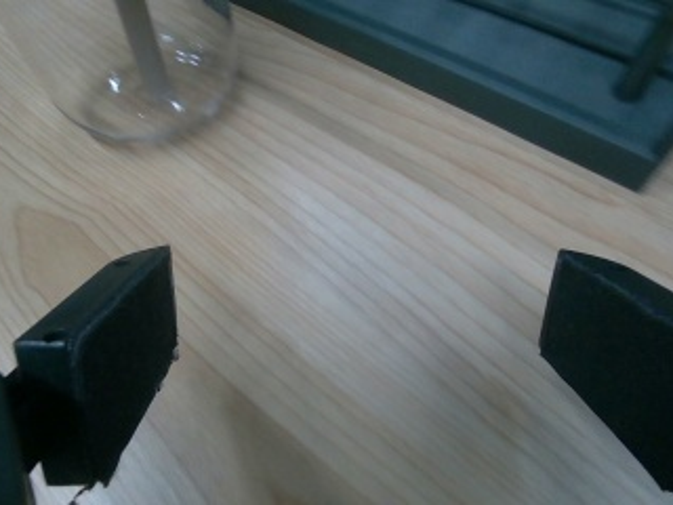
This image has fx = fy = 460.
Seen from the camera, which is farther off, the surface at (402,331) or the surface at (533,66)? Tell me briefly.

The surface at (533,66), I'd say.

Depth estimate for the surface at (650,165), please. Tell me briefly.

5.7 in, roughly.

is the camera less than 2 in away from the surface at (314,476)
Write 1 for yes and 0 for no.

0

Compute the depth of the surface at (625,57) in camera coordinates. Answer in a sentence.

Its depth is about 6.2 in.

Depth reading at the surface at (390,472)? Answer in a sentence.

The camera is 4.1 in from the surface at (390,472).

What's the z-distance of the surface at (362,384) from the camera? Answer in a sentence.

Its depth is about 4.6 in.

How far off is the surface at (625,57) from the surface at (390,472)? Answer in a sentence.

It's about 6.0 in.

